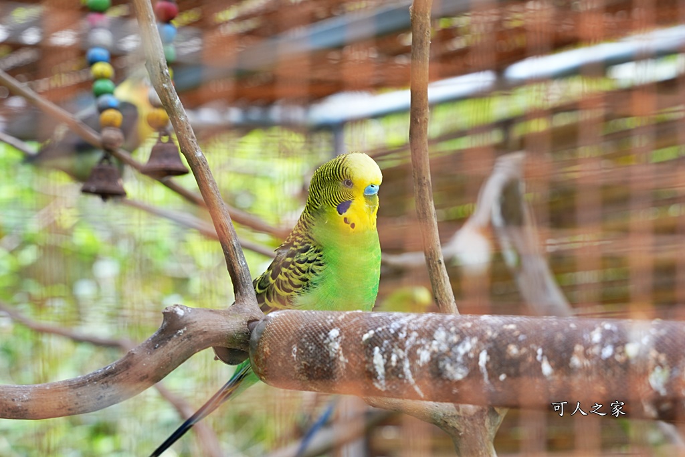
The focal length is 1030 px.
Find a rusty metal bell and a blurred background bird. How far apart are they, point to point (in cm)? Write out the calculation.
Rusty metal bell: at (164, 160), depth ~ 57.3 cm
Blurred background bird: at (85, 152), depth ~ 76.1 cm
Offset in the image plane ~ 9.3 cm
Depth offset = 76.1 - 57.3 = 18.8 cm
Straight-line distance = sqrt(offset in the image plane**2 + depth offset**2) = sqrt(9.3**2 + 18.8**2) = 21.0 cm
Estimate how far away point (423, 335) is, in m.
0.386
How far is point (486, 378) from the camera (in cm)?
37.0
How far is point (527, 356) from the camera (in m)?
0.364
